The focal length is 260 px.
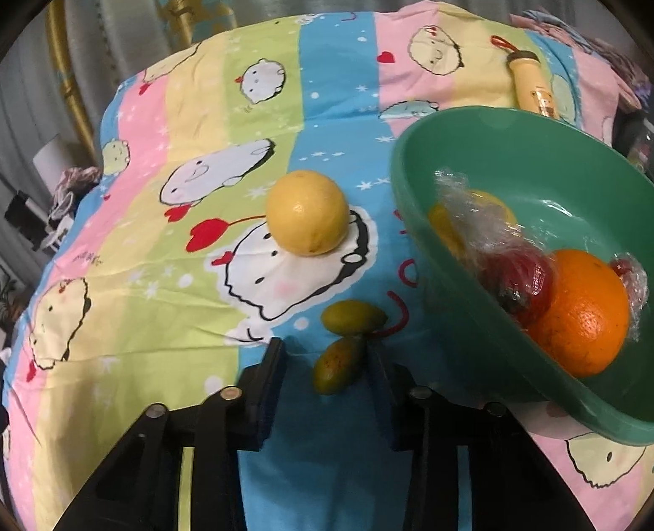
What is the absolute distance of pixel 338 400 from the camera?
0.350ft

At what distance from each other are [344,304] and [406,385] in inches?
2.14

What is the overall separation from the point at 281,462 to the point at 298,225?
0.12 meters

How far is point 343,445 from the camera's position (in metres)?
0.09

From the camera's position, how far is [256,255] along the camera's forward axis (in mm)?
177

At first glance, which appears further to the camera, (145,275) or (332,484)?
(145,275)

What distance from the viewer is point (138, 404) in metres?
0.11

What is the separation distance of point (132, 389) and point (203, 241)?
5.15 inches

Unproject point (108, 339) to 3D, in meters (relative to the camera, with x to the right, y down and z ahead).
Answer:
(-0.175, 0.057, 0.148)

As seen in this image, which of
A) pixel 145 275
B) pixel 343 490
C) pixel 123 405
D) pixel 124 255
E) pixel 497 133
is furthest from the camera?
pixel 124 255

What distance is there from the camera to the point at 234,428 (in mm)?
63

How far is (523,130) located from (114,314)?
353 millimetres

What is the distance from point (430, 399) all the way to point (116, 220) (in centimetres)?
40.3

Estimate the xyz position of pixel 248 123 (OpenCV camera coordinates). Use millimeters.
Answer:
(-126, -232, 364)

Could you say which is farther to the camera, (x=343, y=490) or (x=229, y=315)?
(x=229, y=315)

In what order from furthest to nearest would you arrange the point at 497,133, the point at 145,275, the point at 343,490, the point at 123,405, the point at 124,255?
the point at 124,255, the point at 145,275, the point at 497,133, the point at 123,405, the point at 343,490

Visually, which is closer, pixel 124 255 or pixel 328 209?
pixel 328 209

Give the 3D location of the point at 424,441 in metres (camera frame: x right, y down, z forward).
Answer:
(0.027, 0.048, 0.055)

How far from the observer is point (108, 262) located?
21.4 cm

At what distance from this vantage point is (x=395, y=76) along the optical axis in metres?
0.30

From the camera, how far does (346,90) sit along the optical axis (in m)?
0.34

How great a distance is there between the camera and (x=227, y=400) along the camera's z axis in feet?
0.23

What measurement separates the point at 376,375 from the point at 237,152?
33.0cm
